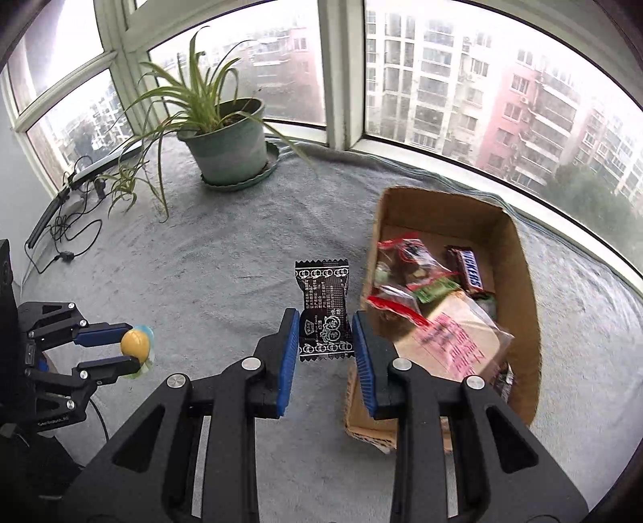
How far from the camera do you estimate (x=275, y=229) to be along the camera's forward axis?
32.8 cm

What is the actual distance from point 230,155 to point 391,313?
313 millimetres

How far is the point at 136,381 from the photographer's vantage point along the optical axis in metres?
0.21

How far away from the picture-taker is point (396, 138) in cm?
39.7

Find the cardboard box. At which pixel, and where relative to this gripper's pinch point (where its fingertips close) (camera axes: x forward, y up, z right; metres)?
[522, 306], offset (0.059, -0.017, 0.203)

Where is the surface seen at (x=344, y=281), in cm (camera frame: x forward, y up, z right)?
(12.9, -1.4, 1.1)

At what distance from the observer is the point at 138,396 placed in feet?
0.64

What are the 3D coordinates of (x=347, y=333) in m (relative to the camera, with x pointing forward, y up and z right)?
(0.115, -0.038, 0.012)

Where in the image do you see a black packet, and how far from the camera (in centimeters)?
(323, 306), 12.2 centimeters

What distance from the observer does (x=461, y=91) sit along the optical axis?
0.27 m

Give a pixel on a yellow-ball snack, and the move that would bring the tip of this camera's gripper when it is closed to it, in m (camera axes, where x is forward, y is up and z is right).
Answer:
(135, 342), offset (0.011, -0.031, -0.144)

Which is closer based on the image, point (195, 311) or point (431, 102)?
point (195, 311)

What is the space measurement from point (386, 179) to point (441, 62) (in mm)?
216

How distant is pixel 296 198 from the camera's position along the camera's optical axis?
14.29 inches

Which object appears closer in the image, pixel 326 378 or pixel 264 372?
pixel 264 372

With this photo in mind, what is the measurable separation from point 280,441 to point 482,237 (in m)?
0.33

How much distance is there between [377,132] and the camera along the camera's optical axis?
1.330ft

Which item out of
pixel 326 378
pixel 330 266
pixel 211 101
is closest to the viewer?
pixel 330 266

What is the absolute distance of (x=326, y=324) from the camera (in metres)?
0.12
